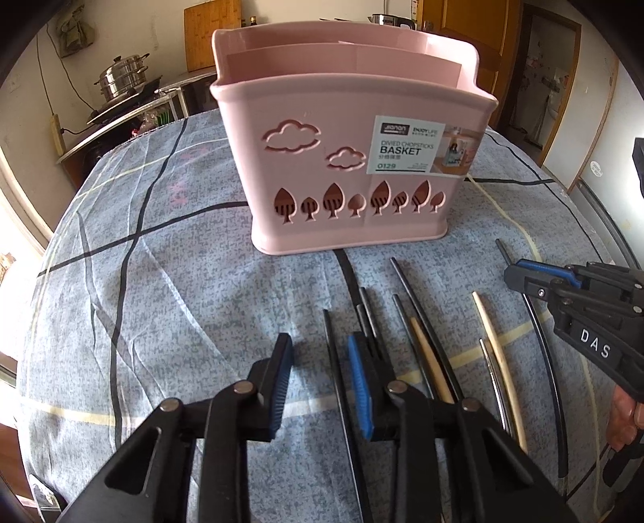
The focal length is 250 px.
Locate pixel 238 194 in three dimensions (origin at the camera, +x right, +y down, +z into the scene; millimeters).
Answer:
(-68, -70, 195)

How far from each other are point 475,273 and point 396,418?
0.417 ft

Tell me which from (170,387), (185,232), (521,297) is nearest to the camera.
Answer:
(170,387)

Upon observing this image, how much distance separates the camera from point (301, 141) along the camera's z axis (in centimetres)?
10.2

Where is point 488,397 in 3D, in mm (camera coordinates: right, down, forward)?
(96, 68, 103)

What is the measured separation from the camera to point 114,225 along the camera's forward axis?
184 mm

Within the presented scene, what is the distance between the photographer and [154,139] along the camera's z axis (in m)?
0.29

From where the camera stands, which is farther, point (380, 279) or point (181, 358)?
point (380, 279)

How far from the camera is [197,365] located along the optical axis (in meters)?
0.12

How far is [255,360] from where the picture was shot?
12.1 centimetres

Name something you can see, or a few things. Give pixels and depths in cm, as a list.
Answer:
- pink divided basket (345, 160): 11.3 cm

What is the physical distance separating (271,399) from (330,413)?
0.05 metres

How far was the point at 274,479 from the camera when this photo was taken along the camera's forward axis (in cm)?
8.7

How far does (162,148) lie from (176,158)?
2.85 inches

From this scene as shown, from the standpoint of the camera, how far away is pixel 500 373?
11.0 cm

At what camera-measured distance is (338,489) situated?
85mm

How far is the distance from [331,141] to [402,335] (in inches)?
4.17

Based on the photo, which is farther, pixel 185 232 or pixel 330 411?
pixel 185 232
